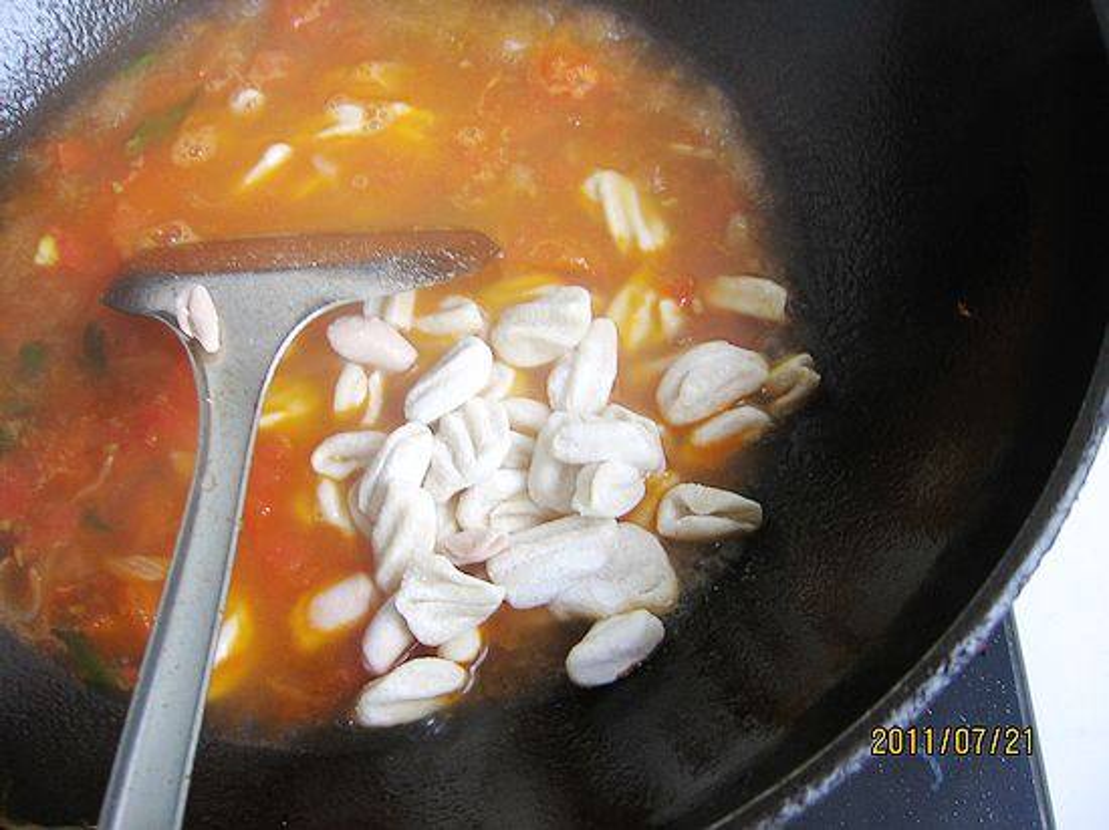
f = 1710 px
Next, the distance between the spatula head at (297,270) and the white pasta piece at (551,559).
They're about 9.2 cm apart.
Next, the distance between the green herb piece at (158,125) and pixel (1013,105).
They're about 21.1 cm apart.
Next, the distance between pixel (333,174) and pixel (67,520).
They're about 10.7 cm apart.
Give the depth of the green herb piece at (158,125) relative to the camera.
About 43.7 cm from the camera.
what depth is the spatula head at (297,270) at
The spatula head at (297,270) sits about 39.2 cm away.
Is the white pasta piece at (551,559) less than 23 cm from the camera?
nope
